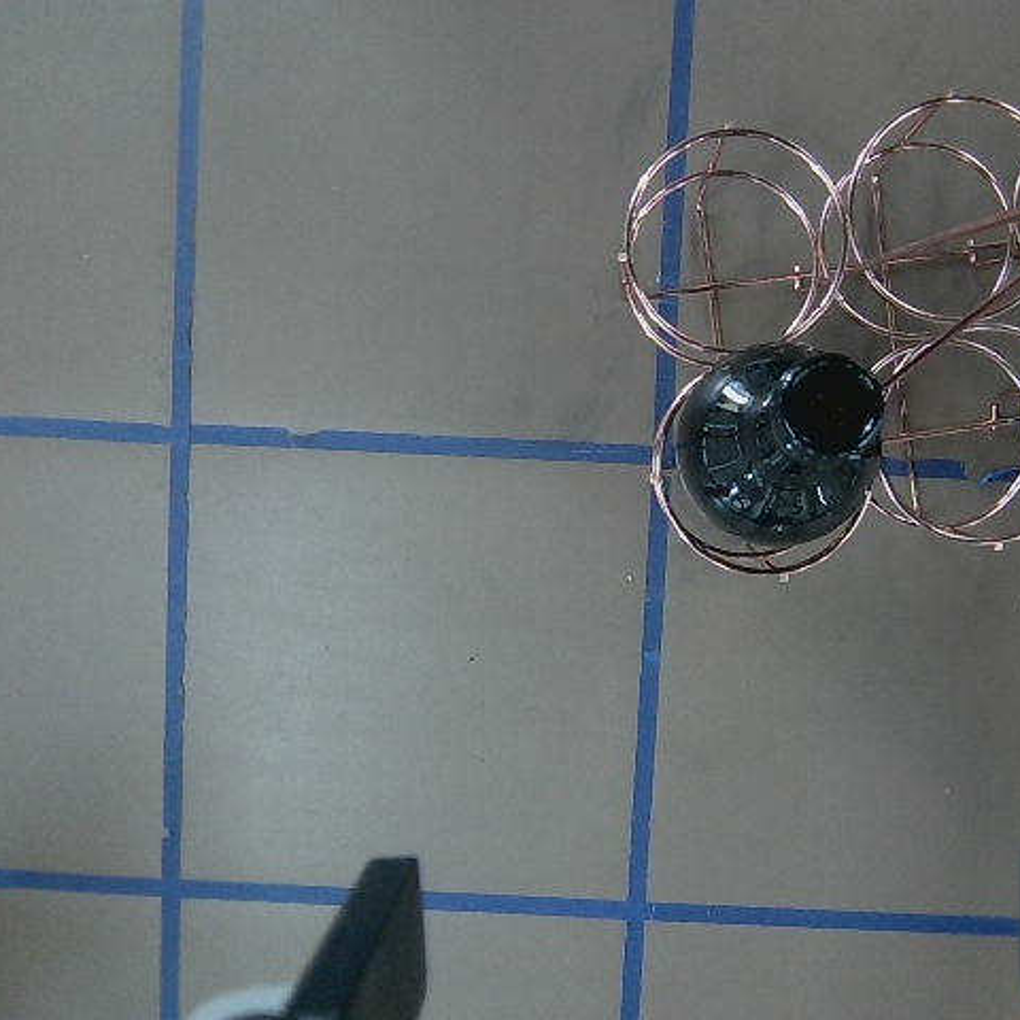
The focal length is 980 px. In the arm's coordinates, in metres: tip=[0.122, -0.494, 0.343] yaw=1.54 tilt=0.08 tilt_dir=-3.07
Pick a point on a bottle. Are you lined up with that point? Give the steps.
Bottle: at (780, 423)
Spot straight below the gripper: (674, 612)
Offset right in the image ≈ 0.022 m
Offset up in the image ≈ 0.079 m
Image right, in the arm's axes = (cos(yaw), sin(yaw)) = (cos(1.54), sin(1.54)) = (0.031, 1.000)
Image up, in the arm's axes = (-sin(yaw), cos(yaw)) = (-1.000, 0.031)
Move = offset right * image right + offset up * image up = 0.022 * (0.031, 1.000) + 0.079 * (-1.000, 0.031) = (-0.078, 0.024) m
Goal = tip + move = (0.122, -0.494) + (-0.078, 0.024) = (0.044, -0.470) m
Distance to move = sqrt((-0.078)^2 + 0.024^2) = 0.082 m
Lined up (within 0.02 m)? 0.082 >= 0.02, so no
